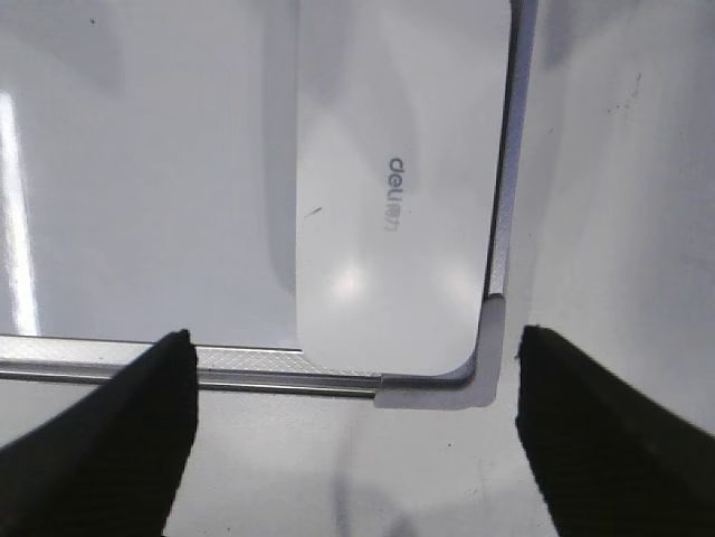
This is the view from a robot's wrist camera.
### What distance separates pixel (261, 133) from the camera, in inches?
8.2 in

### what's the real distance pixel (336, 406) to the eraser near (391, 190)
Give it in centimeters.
10.6 cm

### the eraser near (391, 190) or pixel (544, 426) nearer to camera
pixel (544, 426)

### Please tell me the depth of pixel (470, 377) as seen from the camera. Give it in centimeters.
22.3 cm

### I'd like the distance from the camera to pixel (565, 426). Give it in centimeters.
9.6 cm

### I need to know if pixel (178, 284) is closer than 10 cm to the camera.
nope

